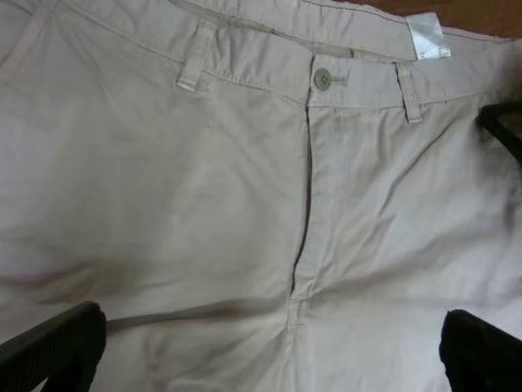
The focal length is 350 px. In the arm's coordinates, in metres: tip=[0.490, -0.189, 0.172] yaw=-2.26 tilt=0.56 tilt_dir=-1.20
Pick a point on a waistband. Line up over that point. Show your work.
Waistband: at (282, 38)
Where the gripper would land: (203, 247)
Error right in the picture ≈ 0.059 m
Error up in the picture ≈ 0.165 m
Picture right, in the arm's axes = (cos(yaw), sin(yaw)) = (cos(-2.26), sin(-2.26)) = (-0.636, -0.772)
Picture up, in the arm's axes = (-sin(yaw), cos(yaw)) = (0.772, -0.636)
Move = error right × picture right + error up × picture up = 0.059 × (-0.636, -0.772) + 0.165 × (0.772, -0.636) = (0.090, -0.150) m
New position = tip + move = (0.490, -0.189) + (0.090, -0.150) = (0.580, -0.339) m
Length of the move = √(0.090² + (-0.150)²) = 0.175 m
Lined up before the move (within 0.02 m)? 0.175 ≥ 0.02, so no
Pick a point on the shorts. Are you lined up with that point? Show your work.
Shorts: at (280, 207)
Where the gripper would land: (203, 247)
Error right in the picture ≈ 0.059 m
Error up in the picture ≈ 0.031 m
Picture right, in the arm's axes = (cos(yaw), sin(yaw)) = (cos(-2.26), sin(-2.26)) = (-0.636, -0.772)
Picture up, in the arm's axes = (-sin(yaw), cos(yaw)) = (0.772, -0.636)
Move = error right × picture right + error up × picture up = 0.059 × (-0.636, -0.772) + 0.031 × (0.772, -0.636) = (-0.014, -0.065) m
New position = tip + move = (0.490, -0.189) + (-0.014, -0.065) = (0.476, -0.254) m
Length of the move = √((-0.014)² + (-0.065)²) = 0.066 m
Lined up (within 0.02 m)? 0.066 ≥ 0.02, so no
